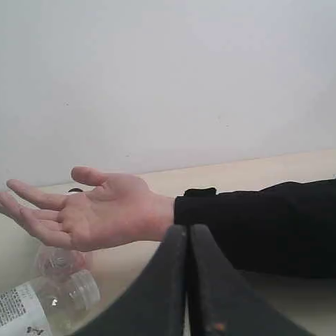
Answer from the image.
<question>Which way is the sleeve at (299, 224) from the fingertips, left or right, and how far? In cm, please. Answer in a sentence.</question>
<answer>Centering the tool tip on the sleeve at (299, 224) calls for a sideways translation of 10.5 centimeters right.</answer>
<question>What's the remaining forward stroke to the sleeve at (299, 224)? In cm, please. Answer in a sentence.</question>
<answer>The axial distance from the jaws to the sleeve at (299, 224) is 16.8 centimeters.</answer>
